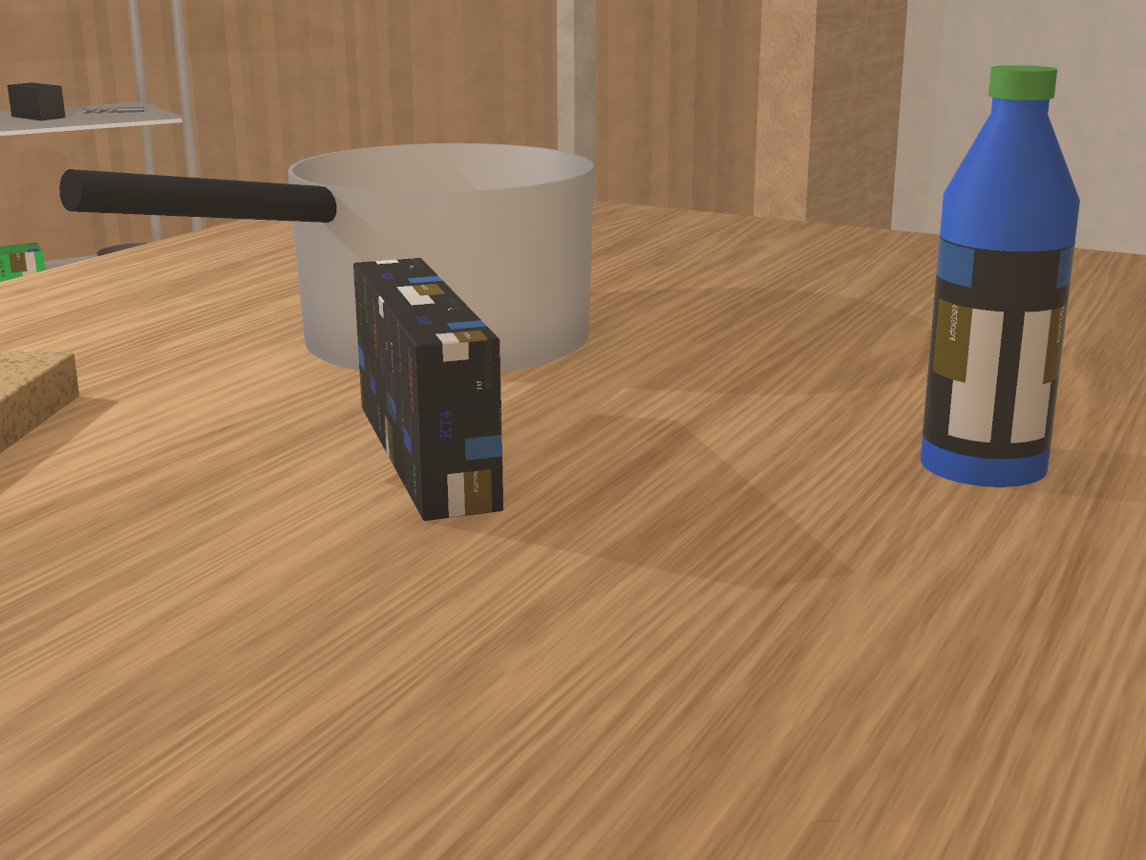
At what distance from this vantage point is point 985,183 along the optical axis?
2.162 feet

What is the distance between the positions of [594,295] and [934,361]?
39.8 cm

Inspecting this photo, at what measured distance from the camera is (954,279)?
679 mm

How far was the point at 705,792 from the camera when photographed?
454mm

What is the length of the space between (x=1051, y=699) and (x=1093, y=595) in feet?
0.309

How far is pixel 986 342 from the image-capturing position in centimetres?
67.6

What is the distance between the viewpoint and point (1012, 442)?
2.265ft

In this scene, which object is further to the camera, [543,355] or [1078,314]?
[1078,314]

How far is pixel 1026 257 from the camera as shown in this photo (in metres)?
0.658

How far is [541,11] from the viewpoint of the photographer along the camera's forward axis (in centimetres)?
391.9

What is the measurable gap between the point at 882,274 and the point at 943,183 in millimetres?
2995

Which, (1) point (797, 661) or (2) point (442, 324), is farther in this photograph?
(2) point (442, 324)

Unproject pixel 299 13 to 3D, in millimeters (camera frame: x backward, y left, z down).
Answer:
(-3562, 696, -1057)

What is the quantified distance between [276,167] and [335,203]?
2.919 m

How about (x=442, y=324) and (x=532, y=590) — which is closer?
(x=532, y=590)

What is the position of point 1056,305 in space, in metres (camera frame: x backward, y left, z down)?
(-0.673, -0.232, -0.060)

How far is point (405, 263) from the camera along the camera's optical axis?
78.3cm
